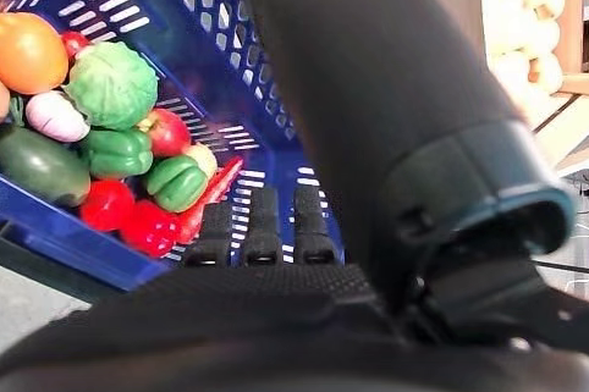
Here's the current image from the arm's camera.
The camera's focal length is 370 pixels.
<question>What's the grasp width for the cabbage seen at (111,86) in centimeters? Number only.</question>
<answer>9.3</answer>
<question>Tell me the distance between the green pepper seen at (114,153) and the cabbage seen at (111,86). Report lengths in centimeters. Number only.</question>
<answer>8.8</answer>
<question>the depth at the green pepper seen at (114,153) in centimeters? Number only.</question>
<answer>45.7</answer>
